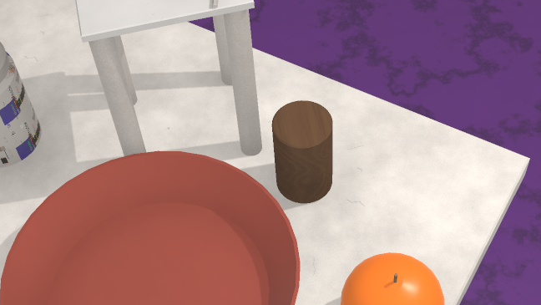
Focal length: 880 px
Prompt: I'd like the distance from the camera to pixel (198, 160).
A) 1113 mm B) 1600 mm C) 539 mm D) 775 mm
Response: D

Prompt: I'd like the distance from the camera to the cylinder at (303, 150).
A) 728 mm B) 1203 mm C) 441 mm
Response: A

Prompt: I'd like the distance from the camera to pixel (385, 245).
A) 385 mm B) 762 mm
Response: B

